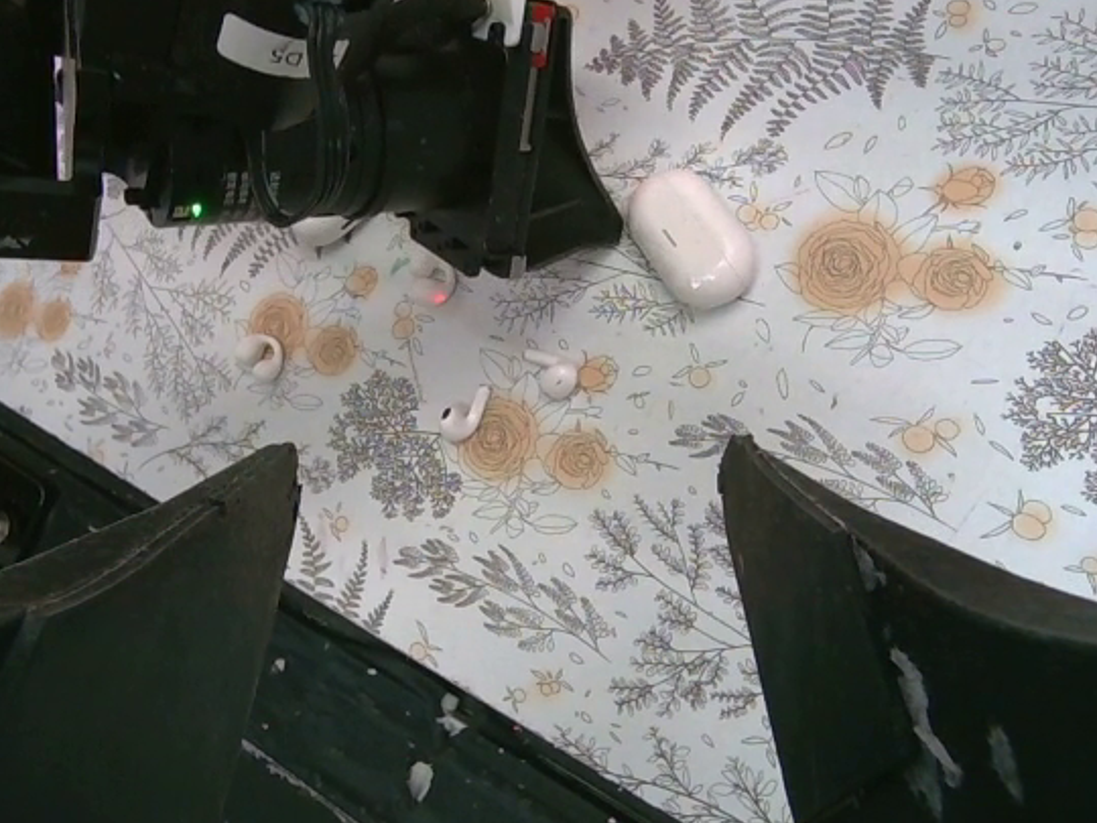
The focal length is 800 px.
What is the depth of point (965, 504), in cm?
30.0
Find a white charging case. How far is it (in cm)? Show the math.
Location: (685, 228)
Edge pixels: (652, 268), (730, 209)
Size in the image = √((730 − 652)² + (268 − 209)²) = 98 px
True size ≈ 4.1 cm
Distance from the camera = focal length × true size / size in the image = 800 × 4.1 / 98 = 33.5 cm
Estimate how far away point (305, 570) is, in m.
0.397
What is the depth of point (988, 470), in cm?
30.0
